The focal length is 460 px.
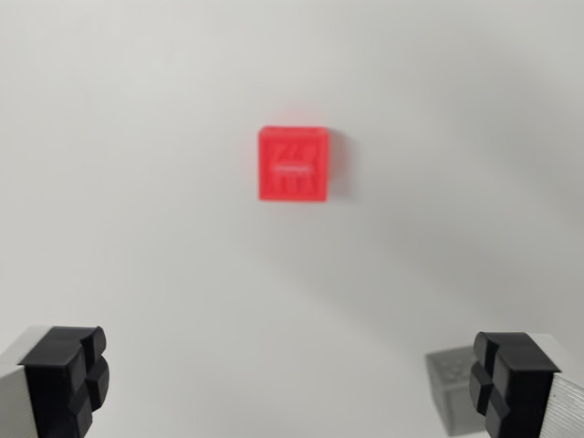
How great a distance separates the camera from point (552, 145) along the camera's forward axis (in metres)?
0.401

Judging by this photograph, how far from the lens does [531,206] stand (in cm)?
41.6

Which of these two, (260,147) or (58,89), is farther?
(58,89)

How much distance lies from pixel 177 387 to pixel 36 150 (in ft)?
0.858

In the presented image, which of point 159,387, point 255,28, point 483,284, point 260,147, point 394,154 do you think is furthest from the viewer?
point 159,387

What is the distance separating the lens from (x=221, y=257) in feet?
1.416

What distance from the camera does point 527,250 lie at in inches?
16.83

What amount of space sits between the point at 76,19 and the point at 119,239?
0.615ft

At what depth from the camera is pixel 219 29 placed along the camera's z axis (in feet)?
1.238

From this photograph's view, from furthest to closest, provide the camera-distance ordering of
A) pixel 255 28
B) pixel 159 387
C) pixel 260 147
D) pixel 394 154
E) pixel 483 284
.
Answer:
pixel 159 387
pixel 483 284
pixel 394 154
pixel 255 28
pixel 260 147

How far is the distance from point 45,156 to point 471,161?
1.220 ft

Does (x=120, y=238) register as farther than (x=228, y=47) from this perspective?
Yes

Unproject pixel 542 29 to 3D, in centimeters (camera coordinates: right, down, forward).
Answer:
(19.6, -15.4, 37.5)

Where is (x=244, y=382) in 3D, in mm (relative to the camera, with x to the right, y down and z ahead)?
(-56, 164, 468)

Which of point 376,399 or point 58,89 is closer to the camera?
point 58,89

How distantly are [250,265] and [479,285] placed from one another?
21.6 centimetres

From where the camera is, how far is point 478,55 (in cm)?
38.1

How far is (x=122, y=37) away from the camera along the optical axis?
1.245 ft

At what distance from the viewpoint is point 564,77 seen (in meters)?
0.386

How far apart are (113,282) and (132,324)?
4.6cm

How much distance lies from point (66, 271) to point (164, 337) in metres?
0.111

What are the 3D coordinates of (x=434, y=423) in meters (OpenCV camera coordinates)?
(0.139, 0.209, 0.479)

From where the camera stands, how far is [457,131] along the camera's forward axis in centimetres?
39.8
